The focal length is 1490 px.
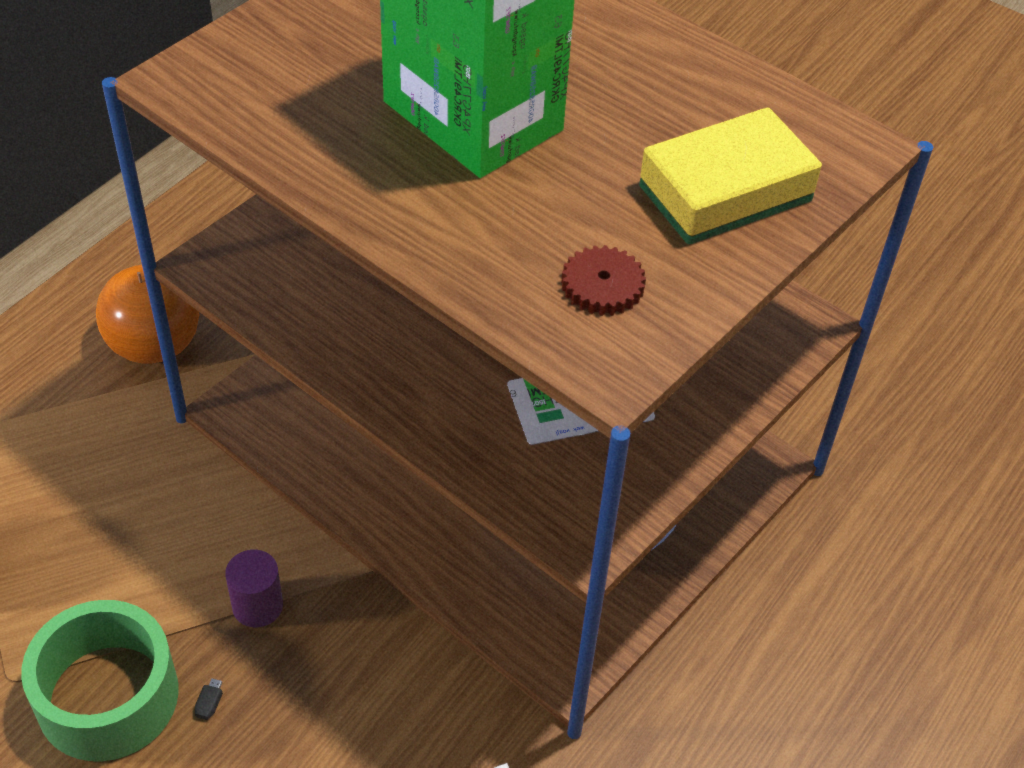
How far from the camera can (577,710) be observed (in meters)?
0.973

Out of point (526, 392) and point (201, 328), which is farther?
point (201, 328)

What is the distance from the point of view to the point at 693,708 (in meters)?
1.025

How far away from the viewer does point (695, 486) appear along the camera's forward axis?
3.056ft

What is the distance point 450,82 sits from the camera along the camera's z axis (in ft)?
2.745

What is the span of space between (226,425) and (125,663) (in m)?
0.207

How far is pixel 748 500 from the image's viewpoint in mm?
1124

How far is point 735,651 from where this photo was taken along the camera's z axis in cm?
105.5

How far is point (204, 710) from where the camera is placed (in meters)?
1.002

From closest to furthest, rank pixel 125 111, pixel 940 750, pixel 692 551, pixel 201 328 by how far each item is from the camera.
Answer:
pixel 940 750 → pixel 692 551 → pixel 201 328 → pixel 125 111

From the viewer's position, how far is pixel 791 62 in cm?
148.1

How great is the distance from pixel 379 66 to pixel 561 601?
39.6cm

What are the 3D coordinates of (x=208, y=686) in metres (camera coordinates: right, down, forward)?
(-0.207, 0.206, 1.013)

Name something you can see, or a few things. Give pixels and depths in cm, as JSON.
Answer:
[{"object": "gear", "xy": [603, 280], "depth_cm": 80.7}, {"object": "plug", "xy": [208, 699], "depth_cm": 100.7}]

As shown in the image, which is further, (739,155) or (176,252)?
(176,252)

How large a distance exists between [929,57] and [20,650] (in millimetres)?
1028

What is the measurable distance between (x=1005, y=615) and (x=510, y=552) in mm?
363

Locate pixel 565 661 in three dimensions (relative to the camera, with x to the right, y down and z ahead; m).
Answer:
(0.037, 0.192, 1.031)
